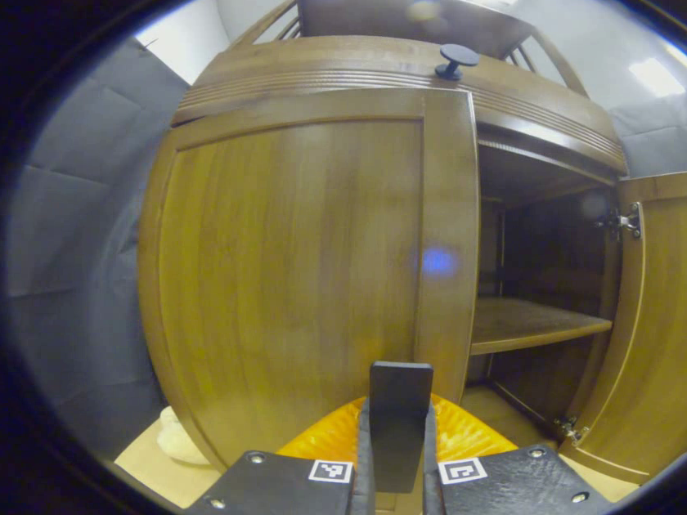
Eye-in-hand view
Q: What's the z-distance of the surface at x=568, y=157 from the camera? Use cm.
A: 20.6 cm
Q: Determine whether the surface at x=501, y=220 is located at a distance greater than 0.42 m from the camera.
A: yes
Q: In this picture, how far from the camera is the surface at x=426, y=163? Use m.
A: 0.149 m
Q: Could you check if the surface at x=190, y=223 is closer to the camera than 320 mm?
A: yes
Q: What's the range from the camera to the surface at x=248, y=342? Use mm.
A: 173 mm
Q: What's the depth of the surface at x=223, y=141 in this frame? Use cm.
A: 17.7 cm
